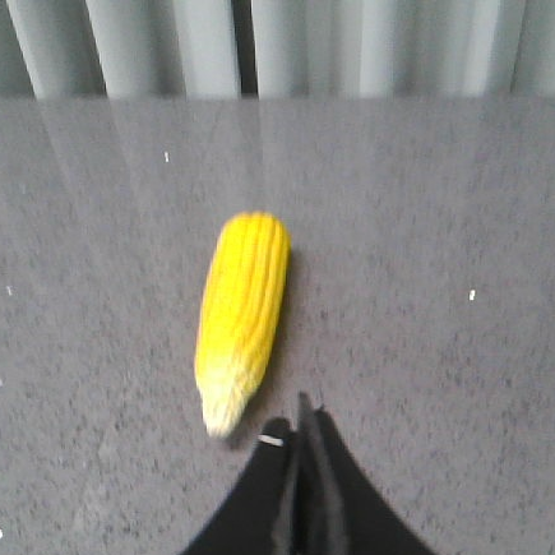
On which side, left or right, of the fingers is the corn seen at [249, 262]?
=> left
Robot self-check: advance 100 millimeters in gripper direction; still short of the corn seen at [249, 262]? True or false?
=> true
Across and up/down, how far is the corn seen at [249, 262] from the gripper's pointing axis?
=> left: 31 millimeters and down: 55 millimeters
